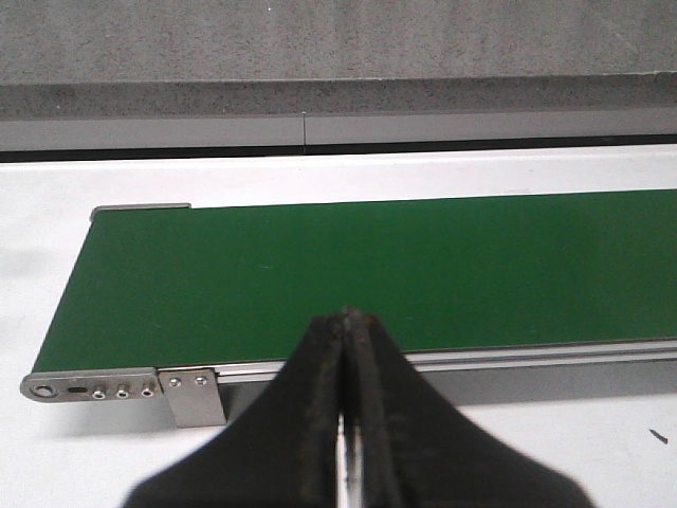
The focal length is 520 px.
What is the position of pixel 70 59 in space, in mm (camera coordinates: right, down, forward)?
(-285, -181, 554)

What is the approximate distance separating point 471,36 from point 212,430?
0.50m

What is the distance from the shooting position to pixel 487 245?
0.40 m

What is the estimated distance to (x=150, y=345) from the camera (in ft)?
1.08

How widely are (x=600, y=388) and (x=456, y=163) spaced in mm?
286

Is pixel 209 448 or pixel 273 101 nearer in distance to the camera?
pixel 209 448

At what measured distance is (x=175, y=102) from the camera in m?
0.54

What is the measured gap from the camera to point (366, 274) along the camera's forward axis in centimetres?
37.6

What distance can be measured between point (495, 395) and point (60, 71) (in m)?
0.51

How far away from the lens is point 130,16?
637mm

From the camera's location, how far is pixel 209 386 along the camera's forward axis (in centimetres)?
33.0

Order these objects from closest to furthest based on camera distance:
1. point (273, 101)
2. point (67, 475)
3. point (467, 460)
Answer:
point (467, 460), point (67, 475), point (273, 101)

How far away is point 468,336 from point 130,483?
23.7 centimetres

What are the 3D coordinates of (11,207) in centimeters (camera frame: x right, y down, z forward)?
(-32.9, -2.3, 52.4)

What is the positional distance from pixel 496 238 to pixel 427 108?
214 mm

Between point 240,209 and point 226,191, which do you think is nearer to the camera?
point 240,209

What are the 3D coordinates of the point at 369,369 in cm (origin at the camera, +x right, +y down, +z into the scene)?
(0.5, 2.4, 9.1)

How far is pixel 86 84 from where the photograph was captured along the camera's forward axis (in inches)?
20.51

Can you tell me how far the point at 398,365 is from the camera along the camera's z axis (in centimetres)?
9.2

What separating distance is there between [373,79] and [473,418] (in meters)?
0.34

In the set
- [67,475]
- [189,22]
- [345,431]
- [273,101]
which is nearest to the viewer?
[345,431]

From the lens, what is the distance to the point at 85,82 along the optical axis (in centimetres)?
52.0

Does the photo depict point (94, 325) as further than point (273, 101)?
No
